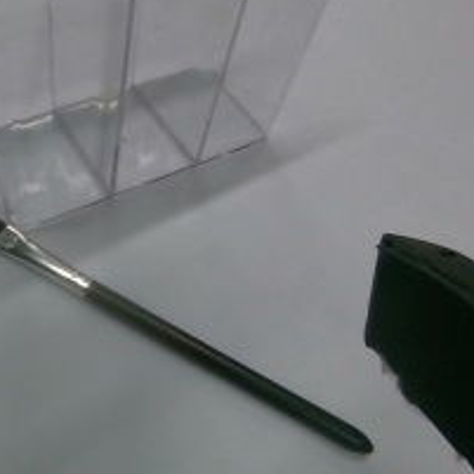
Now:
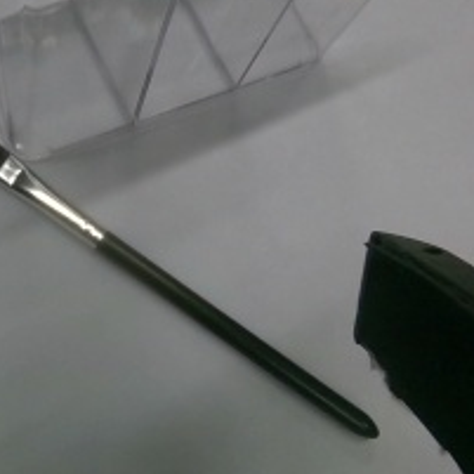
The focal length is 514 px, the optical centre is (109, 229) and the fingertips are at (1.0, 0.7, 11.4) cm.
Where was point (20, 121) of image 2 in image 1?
[14, 199]
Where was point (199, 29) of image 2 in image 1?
[160, 123]
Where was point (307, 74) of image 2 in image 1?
[258, 151]
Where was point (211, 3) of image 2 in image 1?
[167, 104]
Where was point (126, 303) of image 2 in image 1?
[115, 342]
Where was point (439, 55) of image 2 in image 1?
[369, 129]
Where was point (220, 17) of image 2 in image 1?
[177, 115]
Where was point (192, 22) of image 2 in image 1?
[153, 118]
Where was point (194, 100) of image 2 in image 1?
[161, 175]
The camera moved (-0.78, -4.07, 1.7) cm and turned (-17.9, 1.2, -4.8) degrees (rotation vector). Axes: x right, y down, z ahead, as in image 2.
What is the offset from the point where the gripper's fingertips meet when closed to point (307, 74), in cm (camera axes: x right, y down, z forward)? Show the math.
Same point in image 1: (258, 151)
Lens distortion: small
Without the rotation = (258, 151) rotated by (17.9, -1.2, 4.8) degrees = (274, -12)
Parallax in y = -12 - 74 = -86 px
Pixels from centre = -12 - 229 = -241 px
Depth = (focal length * move down - pixels from centre * move ahead) / parallax = (514 * (-4.07) - (-241) * 1.7) / (-86) = (-2091.98 - (-409.7)) / (-86) = -1682.28 / (-86) = 19.6 cm
Right of the camera = (x - centre x) * depth / focal length = (307 - 109) * 19.6 / 514 = 7.6 cm
Down from the camera = (y - centre y) * depth / focal length = (74 - 229) * 19.6 / 514 = -5.9 cm
From the fingertips = (right, down, depth) - fingertips = (7.6, -5.9, 19.6) - (1.0, 0.7, 11.4) = (6.6, -6.6, 8.2) cm
Between the fingers? no
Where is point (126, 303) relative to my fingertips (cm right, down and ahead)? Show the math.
Same point in image 1: (115, 342)
Lens distortion: small
Without the rotation = (115, 342) rotated by (17.9, -1.2, 4.8) degrees = (102, 179)
Parallax in y = 179 - 303 = -124 px
Pixels from centre = 179 - 229 = -50 px
Depth = (focal length * move down - pixels from centre * move ahead) / parallax = (514 * (-4.07) - (-50) * 1.7) / (-124) = (-2091.98 - (-85)) / (-124) = -2006.98 / (-124) = 16.2 cm
Right of the camera = (x - centre x) * depth / focal length = (126 - 109) * 16.2 / 514 = 0.5 cm
Down from the camera = (y - centre y) * depth / focal length = (303 - 229) * 16.2 / 514 = 2.3 cm
From the fingertips = (right, down, depth) - fingertips = (0.5, 2.3, 16.2) - (1.0, 0.7, 11.4) = (-0.5, 1.6, 4.8) cm
Between the fingers? no
